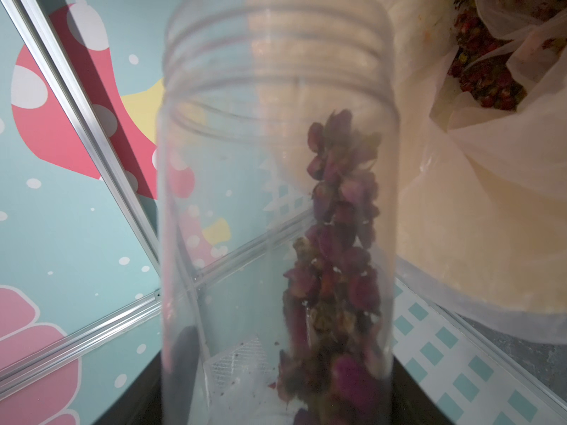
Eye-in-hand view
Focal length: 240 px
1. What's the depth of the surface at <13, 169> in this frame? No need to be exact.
Approx. 32 cm.
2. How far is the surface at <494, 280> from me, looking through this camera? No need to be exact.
Approx. 9 cm.
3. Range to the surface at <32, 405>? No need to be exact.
Approx. 42 cm.
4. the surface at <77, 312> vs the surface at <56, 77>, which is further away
The surface at <77, 312>.
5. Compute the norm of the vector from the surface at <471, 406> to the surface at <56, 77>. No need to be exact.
Approx. 74 cm.
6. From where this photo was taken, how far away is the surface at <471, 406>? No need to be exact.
Approx. 40 cm.
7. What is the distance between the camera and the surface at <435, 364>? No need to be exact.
Approx. 45 cm.
